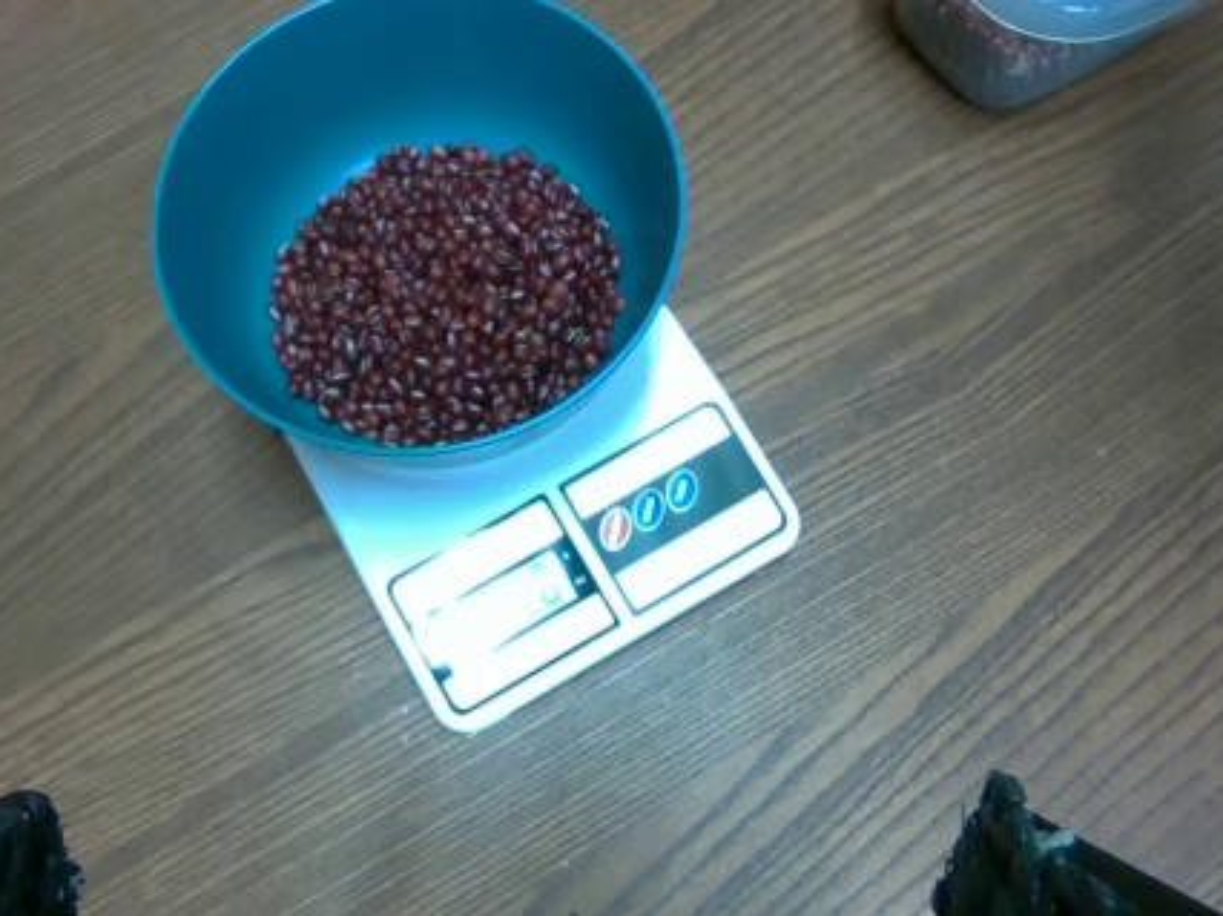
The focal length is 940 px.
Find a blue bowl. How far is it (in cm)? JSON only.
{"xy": [371, 76], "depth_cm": 33.4}
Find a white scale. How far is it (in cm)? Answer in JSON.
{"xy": [538, 549], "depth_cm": 34.2}
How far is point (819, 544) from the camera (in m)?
0.356
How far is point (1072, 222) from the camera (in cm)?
38.6
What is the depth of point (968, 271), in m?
0.382
